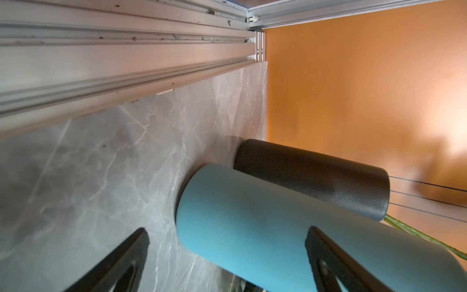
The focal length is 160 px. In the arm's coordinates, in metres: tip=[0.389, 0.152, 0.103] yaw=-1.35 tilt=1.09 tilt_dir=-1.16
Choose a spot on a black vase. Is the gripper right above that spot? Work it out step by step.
Black vase: pixel (349, 184)
Spot straight below the gripper: (134, 193)
Gap right in the image ≈ 0.182 m
Gap up in the image ≈ -0.040 m, ignoring height (the point only appears above the landing spot because of the viewpoint)
Image right, in the arm's axes = (cos(yaw), sin(yaw)) = (cos(-1.35), sin(-1.35)) = (0.219, -0.976)
Image up, in the arm's axes = (-sin(yaw), cos(yaw)) = (0.976, 0.219)
Move = gap right × image right + gap up × image up = 0.182 × (0.219, -0.976) + (-0.040) × (0.976, 0.219) = (0.001, -0.186) m
Target = tip + move = (0.389, 0.152) + (0.001, -0.186) = (0.390, -0.034) m
Length of the move = √(0.001² + (-0.186)²) = 0.186 m
Lined up (within 0.02 m)? 0.186 ≥ 0.02, so no
